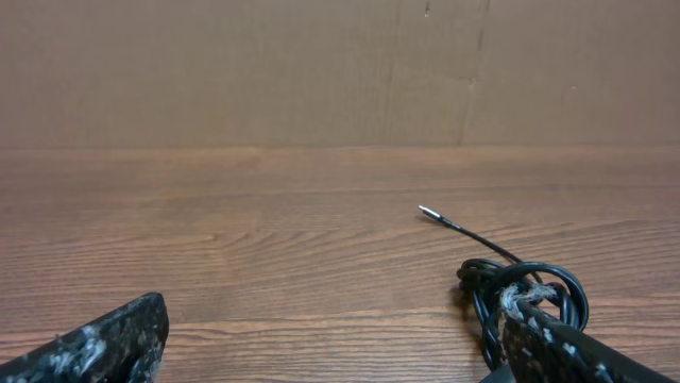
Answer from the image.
Q: nearer the camera? the brown cardboard wall located at (319, 63) or pixel (498, 197)
A: pixel (498, 197)
Q: Distance between pixel (44, 264) and the brown cardboard wall located at (319, 63) please
Answer in cm. Just the number.
A: 43.9
Q: Is pixel (58, 267) out past 15 cm from the camera? (Y/N)
A: Y
Q: Please compute the straight-line distance between pixel (498, 197) and pixel (58, 267). Answer in cm. Just the number.
A: 52.6
Q: Where along the depth axis is pixel (44, 264), counting from the camera in cm? Just the number.
A: 34.2
Q: does pixel (483, 138) sit closer to the lens than pixel (306, 282) does
(Y/N)
A: N
